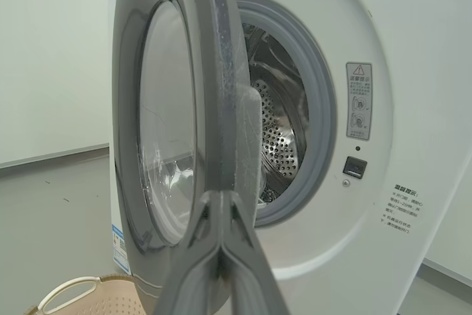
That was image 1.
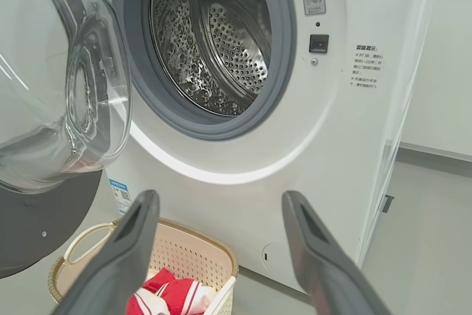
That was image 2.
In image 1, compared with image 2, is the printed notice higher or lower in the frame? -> lower
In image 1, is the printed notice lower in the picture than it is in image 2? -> yes
